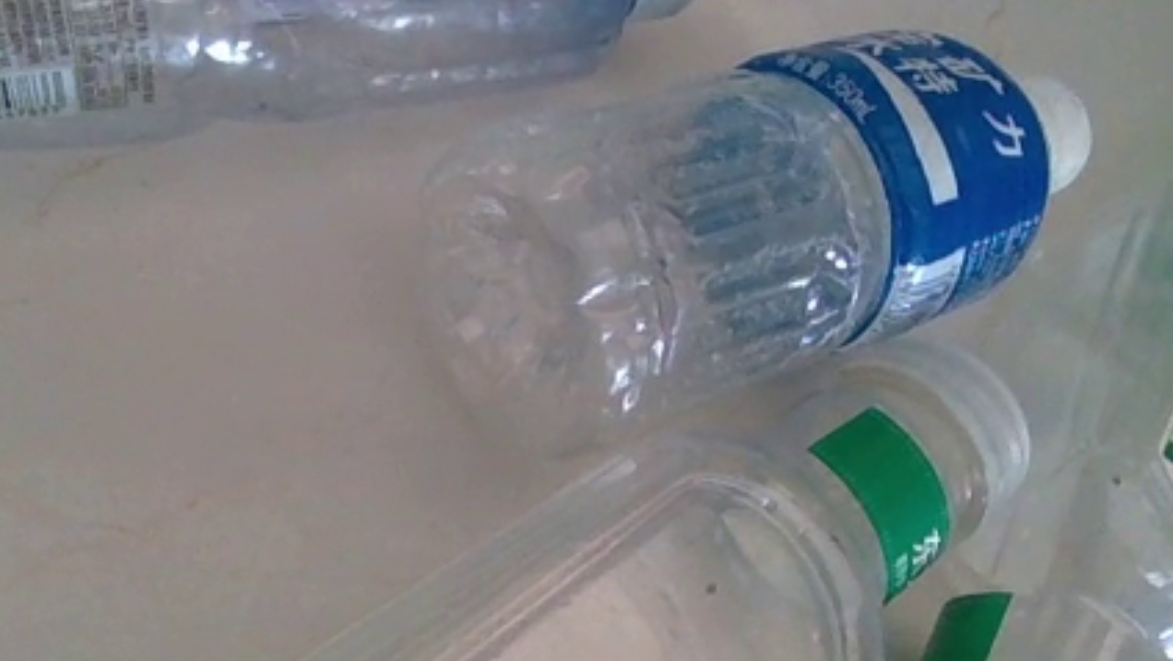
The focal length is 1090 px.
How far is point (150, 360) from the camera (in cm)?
20.7
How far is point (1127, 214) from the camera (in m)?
0.24
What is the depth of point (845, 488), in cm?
18.9
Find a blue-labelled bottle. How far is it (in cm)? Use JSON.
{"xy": [634, 258], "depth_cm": 17.4}
